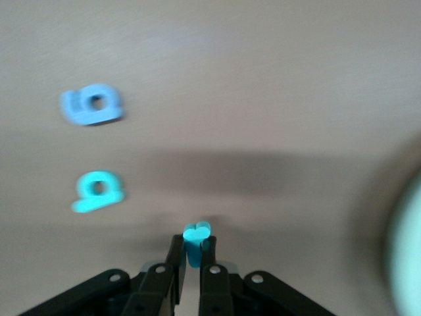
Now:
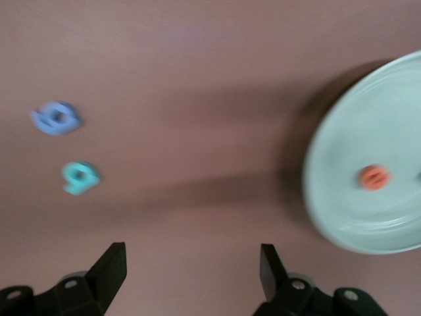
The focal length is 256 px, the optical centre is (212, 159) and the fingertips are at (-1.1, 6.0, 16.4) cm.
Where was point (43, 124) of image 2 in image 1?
[71, 109]
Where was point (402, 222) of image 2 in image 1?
out of view
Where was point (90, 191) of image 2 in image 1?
[104, 211]
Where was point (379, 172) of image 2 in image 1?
out of view
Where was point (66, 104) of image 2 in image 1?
[114, 88]
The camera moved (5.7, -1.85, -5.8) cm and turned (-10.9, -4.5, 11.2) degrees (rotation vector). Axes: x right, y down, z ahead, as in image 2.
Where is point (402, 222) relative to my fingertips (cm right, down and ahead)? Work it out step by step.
Match in image 1: out of view, so can't triangulate
Depth by eye ≈ 27.3 cm
Right of the camera ≈ 20.6 cm
Down from the camera ≈ 6.9 cm
Offset = (right, down, depth) - fingertips = (20.6, 6.9, 27.3) - (-1.1, 6.0, 16.4) = (21.7, 0.9, 10.9) cm
Between the fingers? no
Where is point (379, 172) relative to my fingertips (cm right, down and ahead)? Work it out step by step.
Match in image 1: out of view, so can't triangulate
Depth by eye ≈ 25.0 cm
Right of the camera ≈ 16.5 cm
Down from the camera ≈ 1.4 cm
Offset = (right, down, depth) - fingertips = (16.5, 1.4, 25.0) - (-1.1, 6.0, 16.4) = (17.6, -4.6, 8.6) cm
Between the fingers? no
